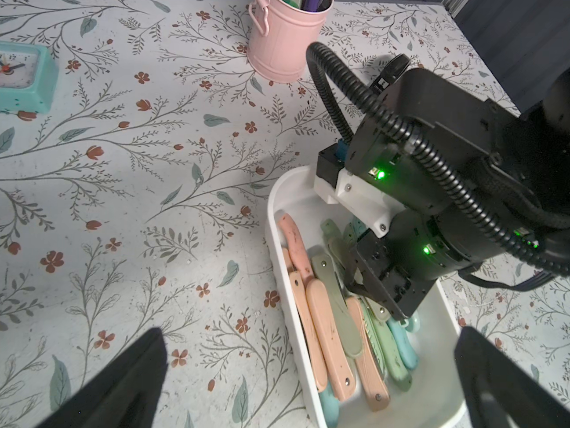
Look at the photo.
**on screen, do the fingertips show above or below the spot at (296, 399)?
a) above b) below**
a)

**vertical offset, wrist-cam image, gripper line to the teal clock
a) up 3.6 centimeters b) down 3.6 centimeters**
a)

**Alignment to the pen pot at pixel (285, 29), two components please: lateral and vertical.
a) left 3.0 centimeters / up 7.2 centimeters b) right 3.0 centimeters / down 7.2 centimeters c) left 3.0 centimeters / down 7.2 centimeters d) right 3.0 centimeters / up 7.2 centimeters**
a)

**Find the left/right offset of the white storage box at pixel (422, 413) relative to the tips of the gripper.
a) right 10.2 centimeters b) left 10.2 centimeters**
a)

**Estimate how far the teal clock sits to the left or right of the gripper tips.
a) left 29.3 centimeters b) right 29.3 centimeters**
a)

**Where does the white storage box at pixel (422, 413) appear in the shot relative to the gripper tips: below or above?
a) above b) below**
b)

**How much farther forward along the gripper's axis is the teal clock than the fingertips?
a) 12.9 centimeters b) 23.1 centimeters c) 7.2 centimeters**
b)

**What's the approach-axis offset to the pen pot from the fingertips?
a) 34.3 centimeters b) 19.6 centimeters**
a)

